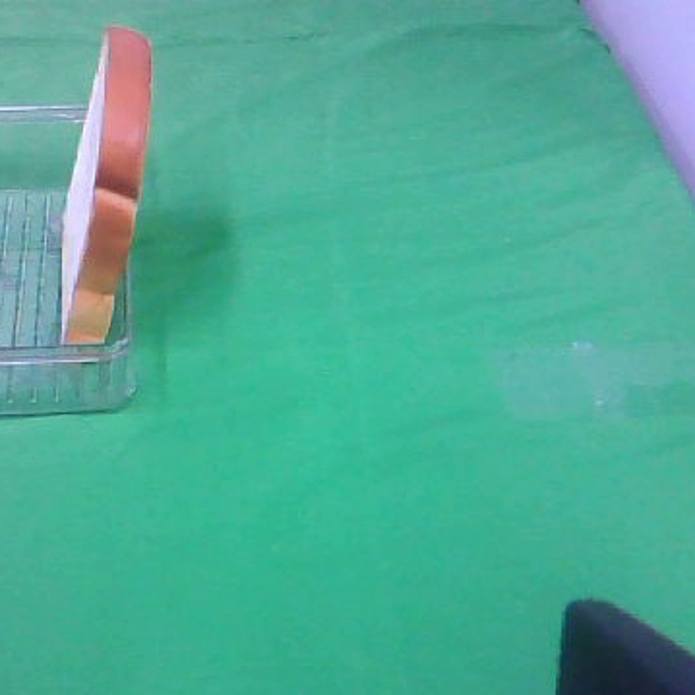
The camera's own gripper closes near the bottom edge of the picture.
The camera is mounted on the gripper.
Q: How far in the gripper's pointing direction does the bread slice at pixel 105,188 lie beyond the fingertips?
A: Something like 31.1 centimetres.
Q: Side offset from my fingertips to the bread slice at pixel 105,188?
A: Around 4.8 centimetres to the left.
